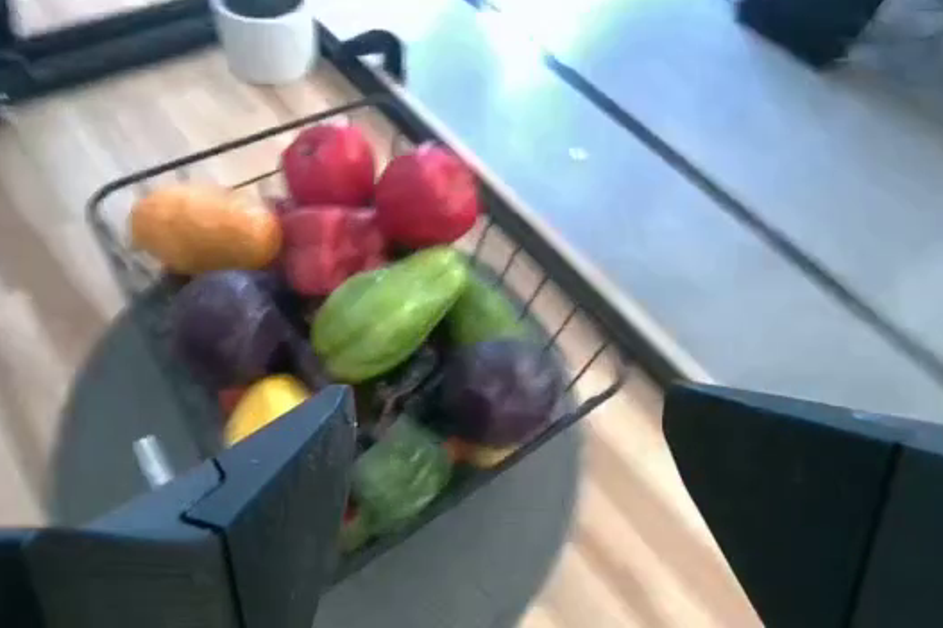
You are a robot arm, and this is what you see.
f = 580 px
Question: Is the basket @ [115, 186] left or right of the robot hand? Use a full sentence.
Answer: To center on the basket @ [115, 186], the arm must translate left.

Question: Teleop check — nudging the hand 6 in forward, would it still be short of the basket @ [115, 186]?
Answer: yep

